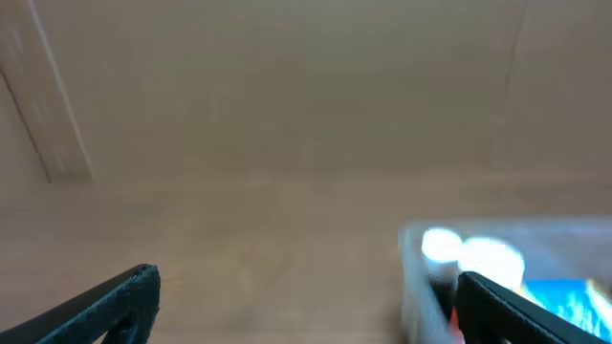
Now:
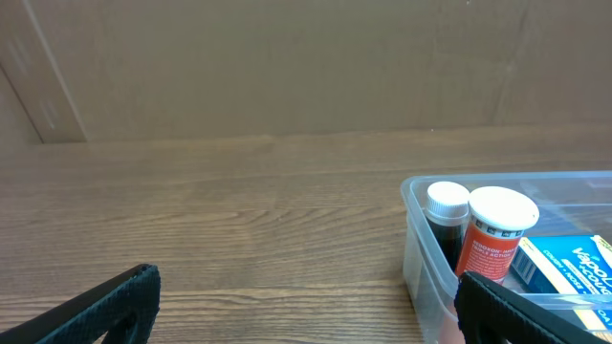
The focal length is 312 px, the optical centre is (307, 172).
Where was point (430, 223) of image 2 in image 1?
[426, 271]
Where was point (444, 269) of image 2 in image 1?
[439, 322]
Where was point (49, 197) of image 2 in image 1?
[56, 238]
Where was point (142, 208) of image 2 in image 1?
[147, 251]
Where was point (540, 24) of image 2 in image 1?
[525, 75]
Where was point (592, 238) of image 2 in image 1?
[585, 283]
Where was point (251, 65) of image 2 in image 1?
[256, 111]
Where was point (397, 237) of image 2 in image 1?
[396, 281]
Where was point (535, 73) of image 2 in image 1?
[523, 118]
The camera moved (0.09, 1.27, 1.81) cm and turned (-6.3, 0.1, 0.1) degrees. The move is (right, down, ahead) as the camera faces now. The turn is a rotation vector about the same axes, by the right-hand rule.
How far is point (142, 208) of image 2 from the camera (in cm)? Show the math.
In image 1: (147, 251)
Lens distortion: small
Corrected for the turn = (147, 251) rotated by (6.3, -0.1, -0.1) degrees = (150, 216)
Shift in x = 150 - 142 = 8 px, too small to triangulate
Estimated depth ≈ 41.8 cm
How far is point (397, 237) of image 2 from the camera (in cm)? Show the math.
In image 1: (396, 281)
Lens distortion: small
Corrected for the turn = (396, 281) rotated by (6.3, -0.1, -0.1) degrees = (393, 244)
Shift in y = 244 - 237 = 7 px, too small to triangulate
Estimated depth ≈ 35.2 cm
